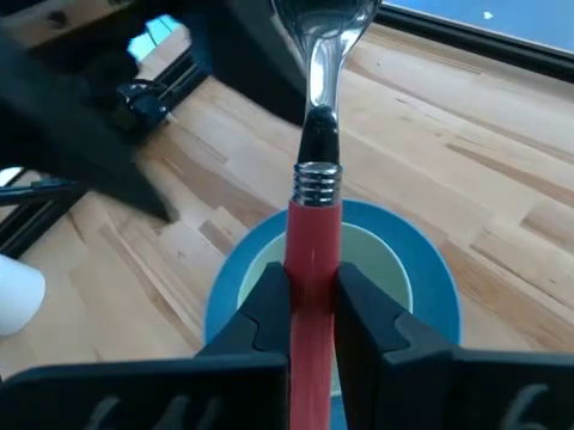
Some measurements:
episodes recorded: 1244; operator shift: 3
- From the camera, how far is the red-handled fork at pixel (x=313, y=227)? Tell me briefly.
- 9.7 centimeters.
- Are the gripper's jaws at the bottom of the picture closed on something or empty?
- They are closed on the red handle of a utensil.
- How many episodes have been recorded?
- 1244 episodes
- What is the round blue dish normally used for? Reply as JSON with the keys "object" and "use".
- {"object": "blue dish", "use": "holding or serving food"}
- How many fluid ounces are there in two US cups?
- 16 fluid ounces
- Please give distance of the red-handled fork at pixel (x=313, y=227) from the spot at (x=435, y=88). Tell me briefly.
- Looks like 47.8 centimeters.
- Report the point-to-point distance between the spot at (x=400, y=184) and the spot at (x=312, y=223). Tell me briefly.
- ~38.0 centimeters
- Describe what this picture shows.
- A black gripper holds a shiny metal utensil with a red handle above a blue dish with a pale green centre on a wooden surface, with another dark gripper-like shape at the upper left.
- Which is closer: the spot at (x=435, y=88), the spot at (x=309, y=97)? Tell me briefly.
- The spot at (x=309, y=97), by the look of it.
